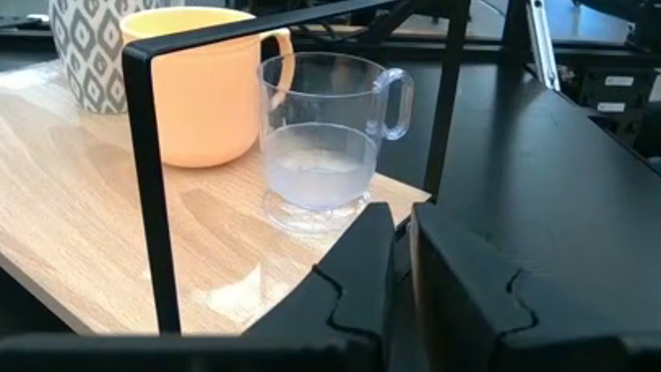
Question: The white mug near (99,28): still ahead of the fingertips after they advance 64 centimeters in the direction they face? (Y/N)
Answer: N

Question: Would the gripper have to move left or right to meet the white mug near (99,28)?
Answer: From what I can see, left.

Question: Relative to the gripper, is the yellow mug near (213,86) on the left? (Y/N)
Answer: Y

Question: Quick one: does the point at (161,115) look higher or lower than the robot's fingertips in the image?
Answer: The point at (161,115) is higher in the image.

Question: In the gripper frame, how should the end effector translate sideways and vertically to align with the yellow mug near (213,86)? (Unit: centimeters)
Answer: It's 9.7 centimeters left and 2.5 centimeters down.

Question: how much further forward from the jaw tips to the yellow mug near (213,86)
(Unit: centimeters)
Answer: The yellow mug near (213,86): 21.6 centimeters.

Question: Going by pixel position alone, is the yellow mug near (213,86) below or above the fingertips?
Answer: In the picture, the yellow mug near (213,86) is above the fingertips.

